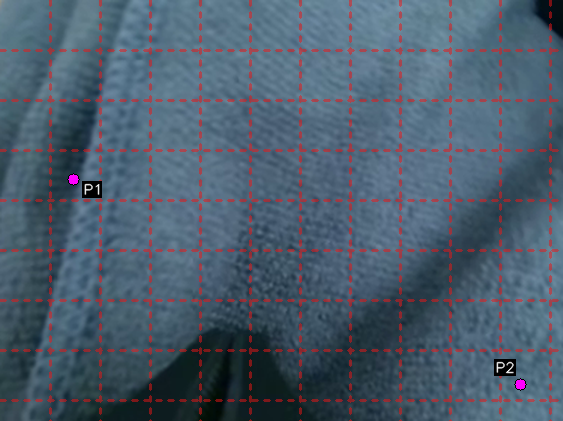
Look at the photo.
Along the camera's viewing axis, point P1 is 12.2 centimetres out.
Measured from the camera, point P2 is 14.1 centimetres away.
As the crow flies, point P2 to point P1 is 12.1 centimetres.
